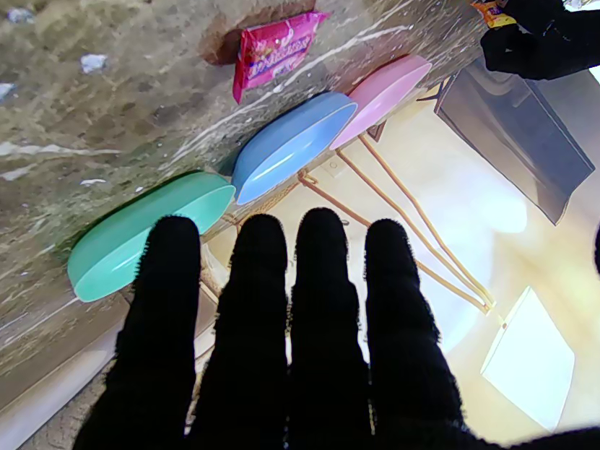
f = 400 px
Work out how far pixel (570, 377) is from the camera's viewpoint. approximately 82.1 centimetres
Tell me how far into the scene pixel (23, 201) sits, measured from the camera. approximately 17.4 centimetres
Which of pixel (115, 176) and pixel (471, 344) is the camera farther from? pixel (471, 344)
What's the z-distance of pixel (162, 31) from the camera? approximately 14.0 centimetres
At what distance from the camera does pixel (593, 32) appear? approximately 35.0 centimetres
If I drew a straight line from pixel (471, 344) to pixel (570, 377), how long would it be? approximately 25.5 centimetres
